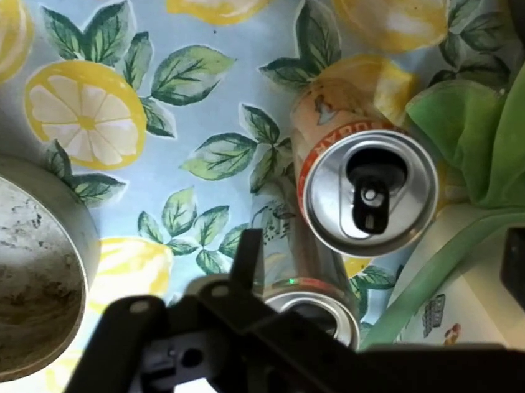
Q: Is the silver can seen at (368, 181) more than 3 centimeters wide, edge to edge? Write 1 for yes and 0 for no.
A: 1
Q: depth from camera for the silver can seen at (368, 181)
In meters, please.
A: Maybe 0.174 meters.
